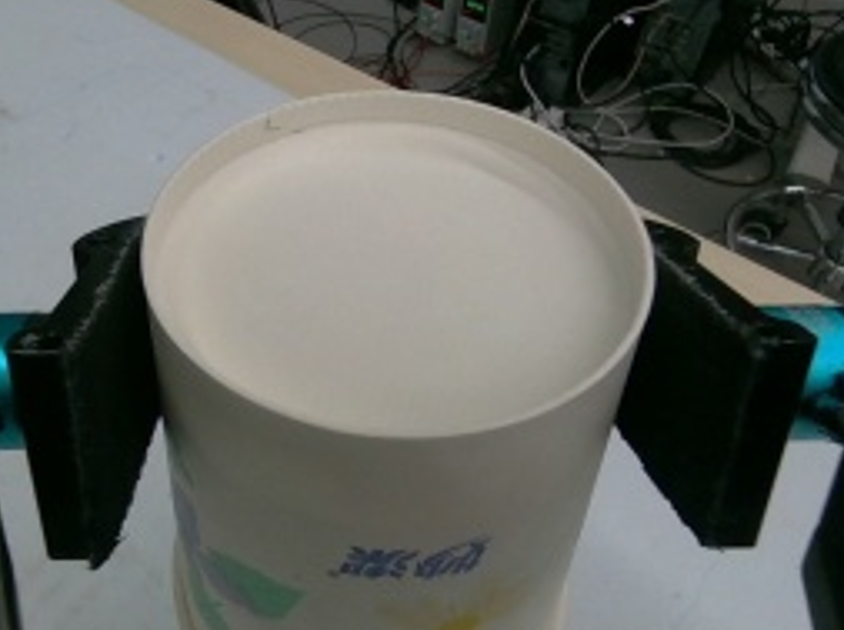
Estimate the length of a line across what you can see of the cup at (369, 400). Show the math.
Real size ≈ 5.1 cm
Edges: (165, 400), (615, 400)
Apparent size = 615 − 165 = 450 px
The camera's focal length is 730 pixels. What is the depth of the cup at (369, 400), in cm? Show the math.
Distance from the camera = focal length × real size / apparent size = 730 × 5.1 / 450 = 8.3 cm
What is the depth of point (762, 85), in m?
1.618
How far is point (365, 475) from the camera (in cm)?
7.3
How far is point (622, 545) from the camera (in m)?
0.253
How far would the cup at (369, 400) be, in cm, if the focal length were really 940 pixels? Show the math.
Distance from the camera = focal length × real size / apparent size = 940 × 5.1 / 450 = 10.7 cm
